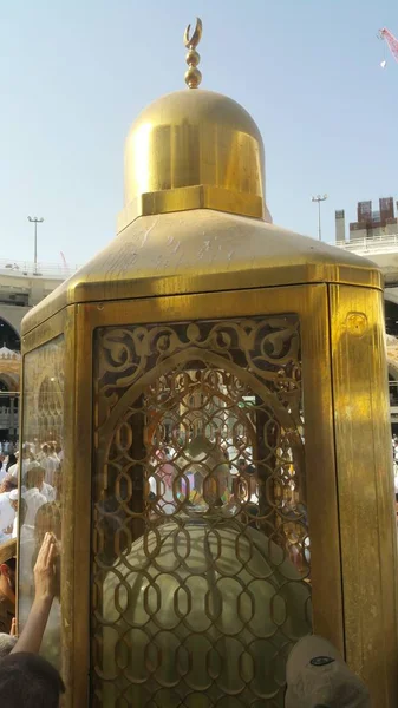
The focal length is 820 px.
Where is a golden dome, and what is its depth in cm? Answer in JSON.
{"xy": [194, 158], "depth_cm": 282.5}
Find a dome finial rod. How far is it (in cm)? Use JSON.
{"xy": [193, 54], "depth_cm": 298.5}
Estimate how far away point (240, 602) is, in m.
2.417
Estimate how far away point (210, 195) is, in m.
2.798
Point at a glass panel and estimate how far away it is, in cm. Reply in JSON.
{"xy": [41, 473], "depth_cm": 278.5}
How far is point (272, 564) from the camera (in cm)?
244.4
